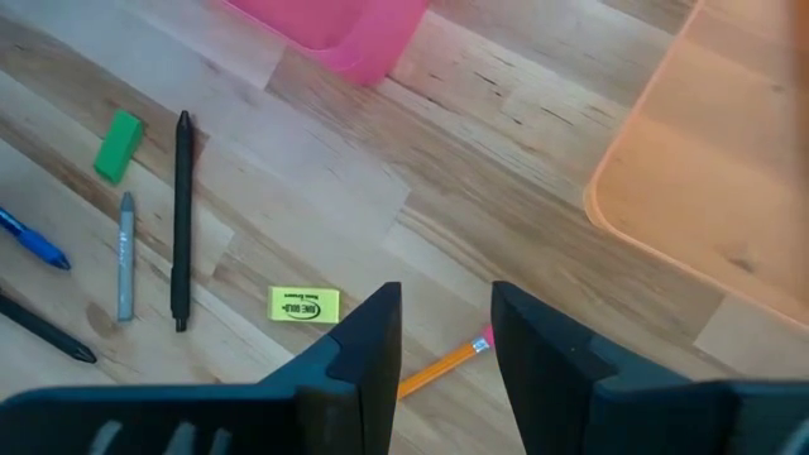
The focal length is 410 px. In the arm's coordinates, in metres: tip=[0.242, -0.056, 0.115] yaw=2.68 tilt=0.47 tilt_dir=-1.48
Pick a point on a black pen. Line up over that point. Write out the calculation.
Black pen: pixel (183, 162)
Spot straight below the gripper: (490, 270)
Error right in the picture ≈ -0.198 m
Error up in the picture ≈ 0.068 m
Picture right, in the arm's axes = (cos(yaw), sin(yaw)) = (cos(2.68), sin(2.68)) = (-0.895, 0.445)
Picture up, in the arm's axes = (-sin(yaw), cos(yaw)) = (-0.445, -0.895)
Move = error right * picture right + error up * picture up = -0.198 * (-0.895, 0.445) + 0.068 * (-0.445, -0.895) = (0.147, -0.149) m
Goal = tip + move = (0.242, -0.056) + (0.147, -0.149) = (0.389, -0.205) m
Distance to move = sqrt(0.147^2 + (-0.149)^2) = 0.209 m
Lined up before moving (within 0.02 m)? 0.209 >= 0.02, so no
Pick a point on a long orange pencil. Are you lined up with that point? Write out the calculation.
Long orange pencil: pixel (482, 343)
Spot straight below the gripper: (490, 270)
Error right in the picture ≈ -0.005 m
Error up in the picture ≈ -0.040 m
Picture right, in the arm's axes = (cos(yaw), sin(yaw)) = (cos(2.68), sin(2.68)) = (-0.895, 0.445)
Picture up, in the arm's axes = (-sin(yaw), cos(yaw)) = (-0.445, -0.895)
Move = error right * picture right + error up * picture up = -0.005 * (-0.895, 0.445) + (-0.040) * (-0.445, -0.895) = (0.022, 0.034) m
Goal = tip + move = (0.242, -0.056) + (0.022, 0.034) = (0.264, -0.022) m
Distance to move = sqrt(0.022^2 + 0.034^2) = 0.040 m
Lined up (within 0.02 m)? 0.040 >= 0.02, so no
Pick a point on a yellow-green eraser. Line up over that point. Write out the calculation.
Yellow-green eraser: pixel (298, 303)
Spot straight below the gripper: (490, 270)
Error right in the picture ≈ -0.114 m
Error up in the picture ≈ -0.022 m
Picture right, in the arm's axes = (cos(yaw), sin(yaw)) = (cos(2.68), sin(2.68)) = (-0.895, 0.445)
Picture up, in the arm's axes = (-sin(yaw), cos(yaw)) = (-0.445, -0.895)
Move = error right * picture right + error up * picture up = -0.114 * (-0.895, 0.445) + (-0.022) * (-0.445, -0.895) = (0.112, -0.031) m
Goal = tip + move = (0.242, -0.056) + (0.112, -0.031) = (0.354, -0.087) m
Distance to move = sqrt(0.112^2 + (-0.031)^2) = 0.116 m
Lined up before moving (within 0.02 m)? 0.116 >= 0.02, so no
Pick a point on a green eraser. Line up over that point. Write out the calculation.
Green eraser: pixel (121, 139)
Spot straight below the gripper: (490, 270)
Error right in the picture ≈ -0.248 m
Error up in the picture ≈ 0.085 m
Picture right, in the arm's axes = (cos(yaw), sin(yaw)) = (cos(2.68), sin(2.68)) = (-0.895, 0.445)
Picture up, in the arm's axes = (-sin(yaw), cos(yaw)) = (-0.445, -0.895)
Move = error right * picture right + error up * picture up = -0.248 * (-0.895, 0.445) + 0.085 * (-0.445, -0.895) = (0.184, -0.186) m
Goal = tip + move = (0.242, -0.056) + (0.184, -0.186) = (0.426, -0.242) m
Distance to move = sqrt(0.184^2 + (-0.186)^2) = 0.262 m
Lined up before moving (within 0.02 m)? 0.262 >= 0.02, so no
